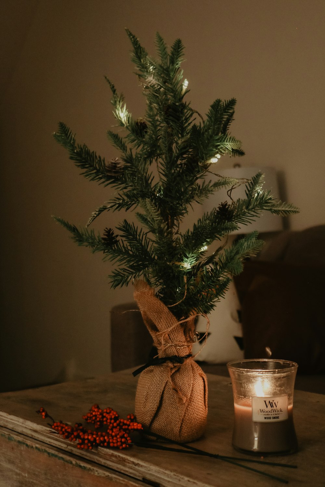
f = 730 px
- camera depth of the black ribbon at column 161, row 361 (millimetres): 1034
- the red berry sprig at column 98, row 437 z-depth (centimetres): 101
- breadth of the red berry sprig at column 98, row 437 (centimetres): 6
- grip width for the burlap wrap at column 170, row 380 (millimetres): 90
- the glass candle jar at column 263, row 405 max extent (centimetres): 12
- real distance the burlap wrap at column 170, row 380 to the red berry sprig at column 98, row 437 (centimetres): 13
